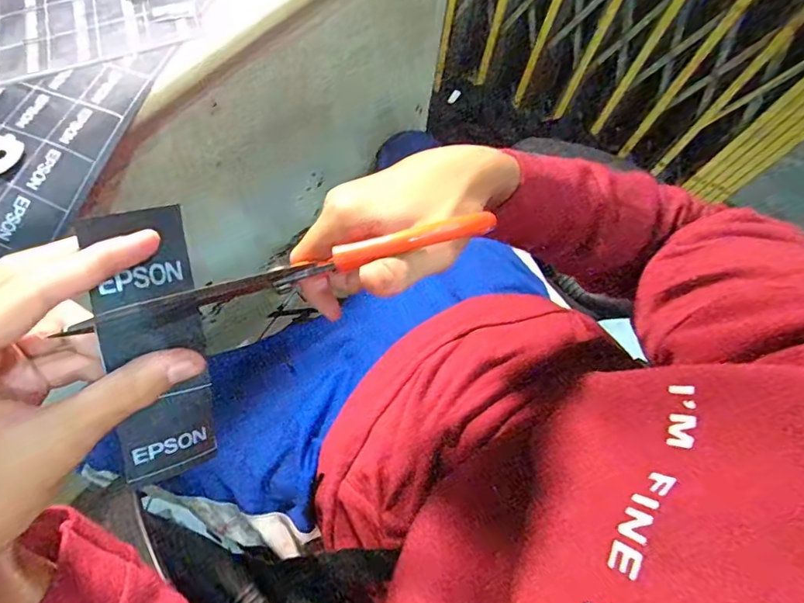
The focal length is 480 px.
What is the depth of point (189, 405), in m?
0.200
